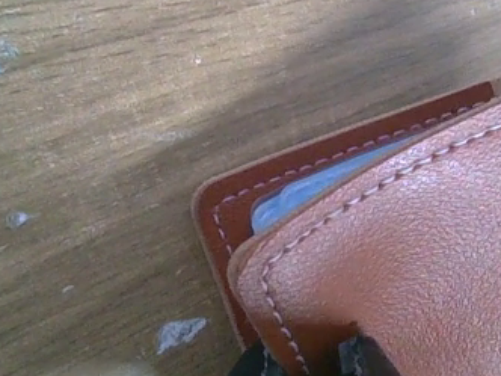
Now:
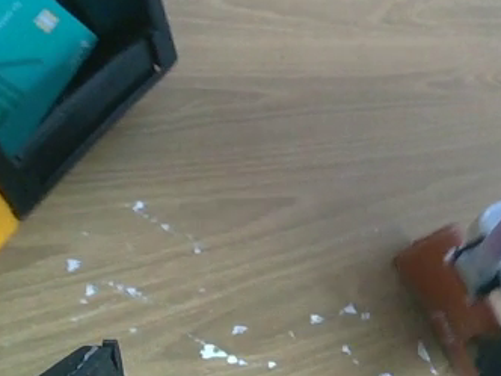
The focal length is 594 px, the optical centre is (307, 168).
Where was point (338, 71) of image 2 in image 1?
out of view
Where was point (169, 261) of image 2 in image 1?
out of view
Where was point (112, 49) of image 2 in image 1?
out of view
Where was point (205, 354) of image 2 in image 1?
out of view
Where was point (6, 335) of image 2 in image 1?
out of view
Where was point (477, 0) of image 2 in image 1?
out of view
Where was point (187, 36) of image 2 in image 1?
out of view
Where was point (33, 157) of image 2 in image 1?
out of view
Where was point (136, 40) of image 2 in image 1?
out of view
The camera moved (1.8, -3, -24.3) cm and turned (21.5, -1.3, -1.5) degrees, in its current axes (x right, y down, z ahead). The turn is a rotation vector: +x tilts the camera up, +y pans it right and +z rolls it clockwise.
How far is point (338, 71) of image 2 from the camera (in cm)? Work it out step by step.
In image 1: out of view, so can't triangulate
Depth by eye ≈ 42.4 cm
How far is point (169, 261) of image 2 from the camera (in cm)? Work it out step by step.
In image 1: out of view, so can't triangulate
Depth by eye ≈ 31.5 cm
